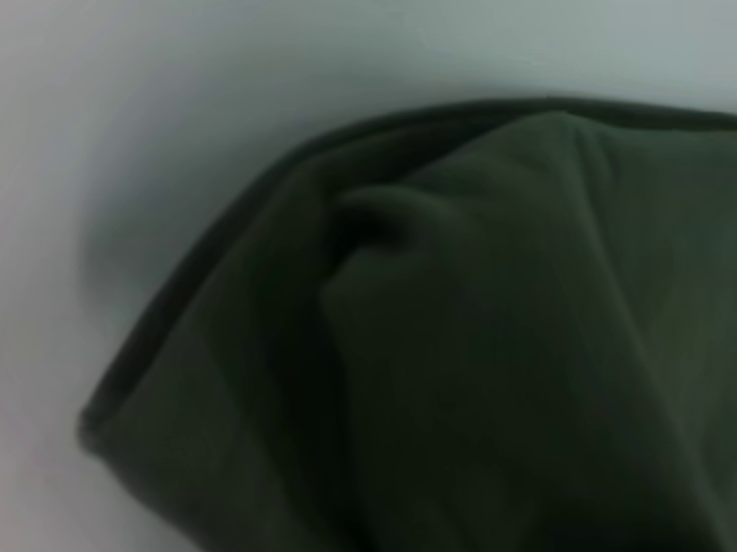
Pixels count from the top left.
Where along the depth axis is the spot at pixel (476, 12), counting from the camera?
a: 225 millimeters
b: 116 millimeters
a
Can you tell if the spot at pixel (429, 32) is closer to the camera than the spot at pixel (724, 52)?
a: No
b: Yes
b
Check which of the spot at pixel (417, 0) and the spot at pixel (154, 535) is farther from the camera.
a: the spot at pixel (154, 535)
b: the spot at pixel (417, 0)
b
